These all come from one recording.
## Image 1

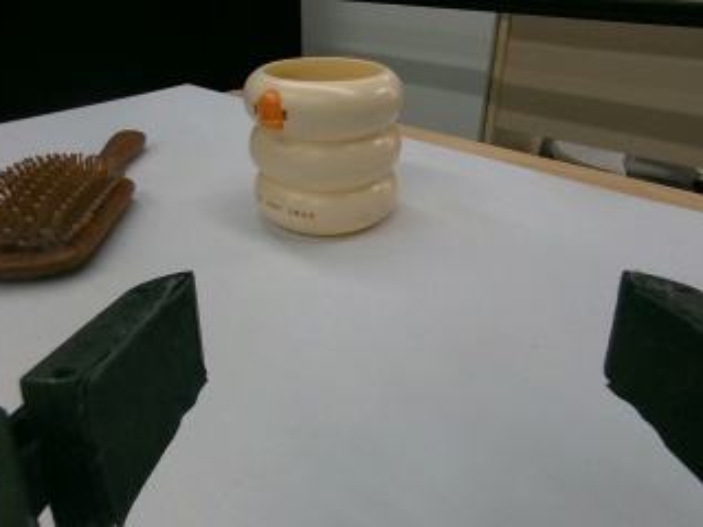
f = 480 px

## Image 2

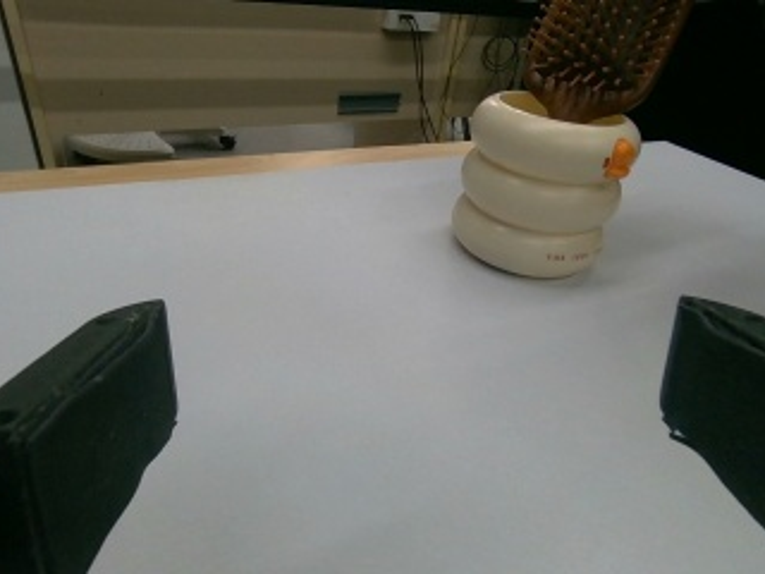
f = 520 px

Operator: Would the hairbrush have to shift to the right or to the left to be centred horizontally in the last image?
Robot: left
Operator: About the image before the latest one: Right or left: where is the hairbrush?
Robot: left
